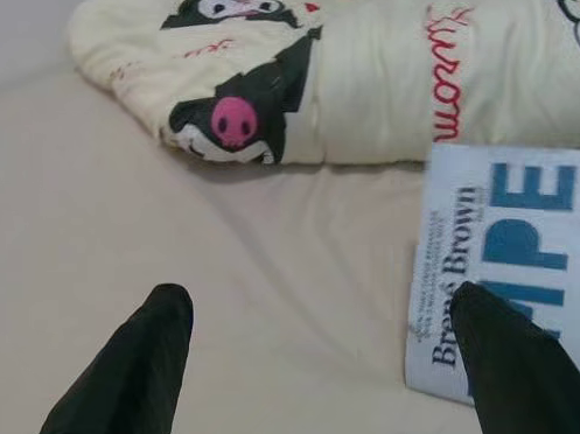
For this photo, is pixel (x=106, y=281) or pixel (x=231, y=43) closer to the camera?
pixel (x=106, y=281)
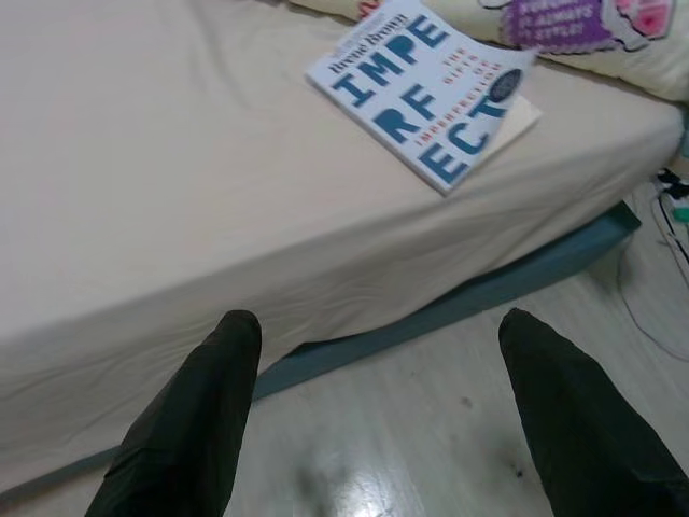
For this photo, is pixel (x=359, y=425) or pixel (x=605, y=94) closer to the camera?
pixel (x=605, y=94)
